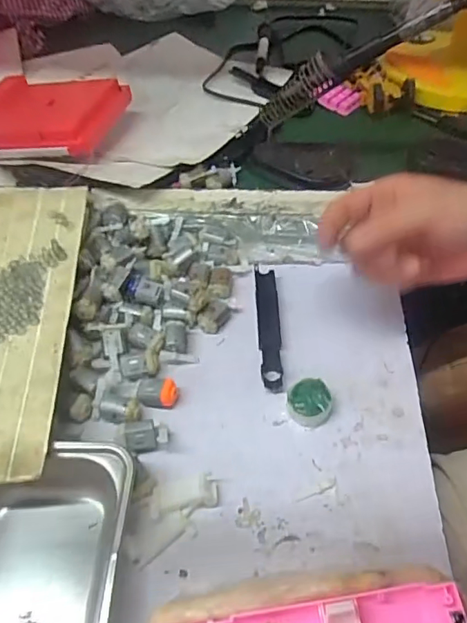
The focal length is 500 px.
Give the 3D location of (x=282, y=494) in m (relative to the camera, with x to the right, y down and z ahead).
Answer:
(0.034, 0.125, 0.333)

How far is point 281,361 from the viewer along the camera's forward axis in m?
0.402

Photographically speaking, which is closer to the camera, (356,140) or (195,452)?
(195,452)

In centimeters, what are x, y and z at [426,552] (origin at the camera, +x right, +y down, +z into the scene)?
(12.2, 15.2, 30.2)

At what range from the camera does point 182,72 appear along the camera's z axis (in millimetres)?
706

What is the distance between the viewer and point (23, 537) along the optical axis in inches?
12.80

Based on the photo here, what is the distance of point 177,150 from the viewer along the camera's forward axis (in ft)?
1.854

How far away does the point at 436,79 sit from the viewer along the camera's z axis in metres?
0.635

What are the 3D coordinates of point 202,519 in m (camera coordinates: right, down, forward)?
(-0.019, 0.137, 0.326)

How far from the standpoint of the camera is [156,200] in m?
0.504

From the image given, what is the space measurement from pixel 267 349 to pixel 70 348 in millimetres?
152

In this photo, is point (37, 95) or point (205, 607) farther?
point (37, 95)

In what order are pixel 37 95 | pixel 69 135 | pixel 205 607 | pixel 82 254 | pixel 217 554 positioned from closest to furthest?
pixel 205 607, pixel 217 554, pixel 82 254, pixel 69 135, pixel 37 95

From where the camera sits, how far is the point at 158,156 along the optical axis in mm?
552

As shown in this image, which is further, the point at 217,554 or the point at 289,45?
the point at 289,45

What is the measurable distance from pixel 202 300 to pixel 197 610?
8.73 inches

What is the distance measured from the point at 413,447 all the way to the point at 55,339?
0.269 m

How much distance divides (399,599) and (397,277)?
0.198 meters

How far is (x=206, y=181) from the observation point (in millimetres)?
529

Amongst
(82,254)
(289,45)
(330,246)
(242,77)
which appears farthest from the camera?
(289,45)

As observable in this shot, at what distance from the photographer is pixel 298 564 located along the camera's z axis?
0.304 m

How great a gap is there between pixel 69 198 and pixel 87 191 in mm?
20

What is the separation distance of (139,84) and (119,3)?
0.695ft
